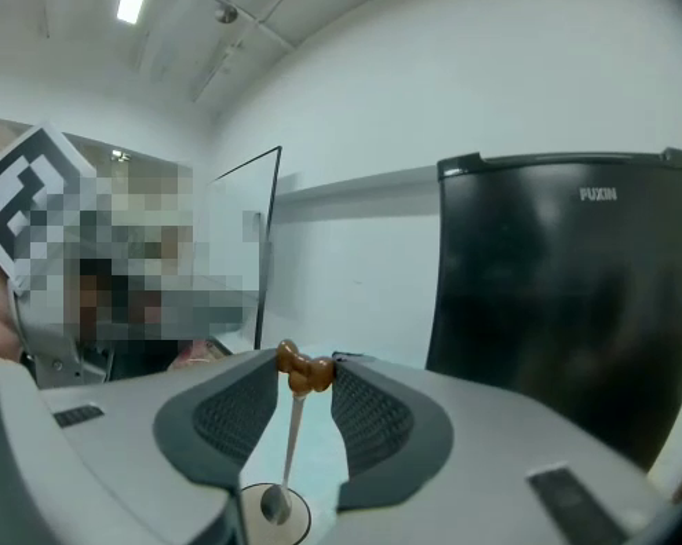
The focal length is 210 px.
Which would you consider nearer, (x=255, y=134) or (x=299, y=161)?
(x=299, y=161)

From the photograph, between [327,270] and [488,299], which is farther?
[327,270]

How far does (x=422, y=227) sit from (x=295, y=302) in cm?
86.4

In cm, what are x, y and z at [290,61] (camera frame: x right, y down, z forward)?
(-37.0, -186.1, 126.4)

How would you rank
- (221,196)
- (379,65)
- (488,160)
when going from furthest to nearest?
(221,196)
(379,65)
(488,160)

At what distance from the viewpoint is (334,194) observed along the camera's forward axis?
1156mm

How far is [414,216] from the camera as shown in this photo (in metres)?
0.91

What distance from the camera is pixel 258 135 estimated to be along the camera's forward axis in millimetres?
1435

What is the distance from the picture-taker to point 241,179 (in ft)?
4.05

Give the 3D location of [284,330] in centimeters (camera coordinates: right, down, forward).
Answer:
(-37.4, 40.5, 136.3)

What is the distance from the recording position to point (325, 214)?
3.919 feet

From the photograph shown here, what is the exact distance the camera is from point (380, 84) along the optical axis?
82.4cm

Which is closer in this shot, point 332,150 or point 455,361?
point 455,361

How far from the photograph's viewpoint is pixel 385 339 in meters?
0.97

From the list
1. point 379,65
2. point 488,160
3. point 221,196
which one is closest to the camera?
point 488,160

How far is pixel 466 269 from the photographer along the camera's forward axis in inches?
9.99

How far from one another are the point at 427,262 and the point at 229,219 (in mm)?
1274

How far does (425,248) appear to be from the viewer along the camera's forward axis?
88.8 centimetres

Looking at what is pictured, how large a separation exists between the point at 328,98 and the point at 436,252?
1.07 meters

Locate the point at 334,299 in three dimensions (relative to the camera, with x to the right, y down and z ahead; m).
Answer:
(-0.036, 0.148, 1.148)

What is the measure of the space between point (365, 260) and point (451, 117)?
2.416 feet

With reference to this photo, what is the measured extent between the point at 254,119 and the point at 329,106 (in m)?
1.00

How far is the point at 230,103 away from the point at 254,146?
4.472 ft
